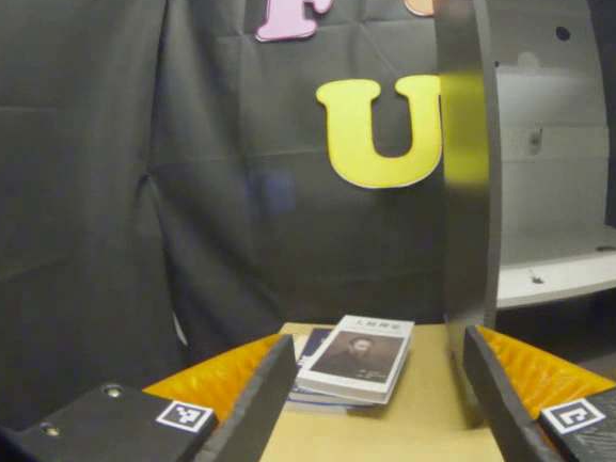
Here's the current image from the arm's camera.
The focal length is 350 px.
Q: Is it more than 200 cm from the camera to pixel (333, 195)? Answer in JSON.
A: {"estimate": false}
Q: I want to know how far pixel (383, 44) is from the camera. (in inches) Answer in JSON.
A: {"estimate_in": 31}
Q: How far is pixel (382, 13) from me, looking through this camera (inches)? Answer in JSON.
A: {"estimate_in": 30}
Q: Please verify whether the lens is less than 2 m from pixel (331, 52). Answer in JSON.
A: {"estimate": true}
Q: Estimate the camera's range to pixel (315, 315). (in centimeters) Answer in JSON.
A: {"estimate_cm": 98}
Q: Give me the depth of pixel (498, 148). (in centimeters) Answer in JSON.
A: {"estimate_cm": 32}
